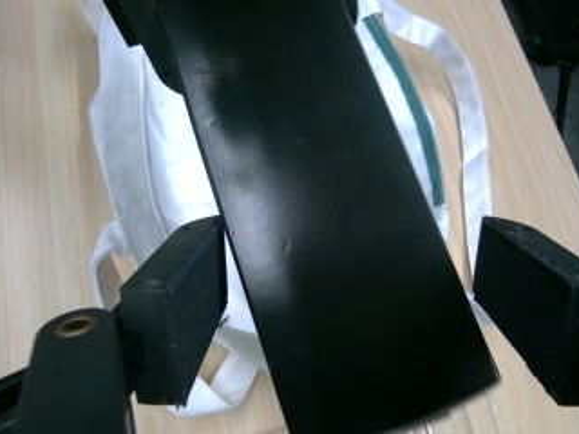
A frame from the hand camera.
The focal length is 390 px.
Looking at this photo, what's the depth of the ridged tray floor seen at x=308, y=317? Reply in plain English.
I can't spot any ridged tray floor.

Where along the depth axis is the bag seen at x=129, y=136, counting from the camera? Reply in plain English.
It's 26.4 centimetres away.

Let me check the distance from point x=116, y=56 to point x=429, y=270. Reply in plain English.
My estimate is 27.4 centimetres.

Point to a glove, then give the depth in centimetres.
I don't see the glove anywhere in the frame.

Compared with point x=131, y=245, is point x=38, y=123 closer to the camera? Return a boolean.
false

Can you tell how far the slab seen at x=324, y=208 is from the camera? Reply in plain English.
7.7 centimetres or so.

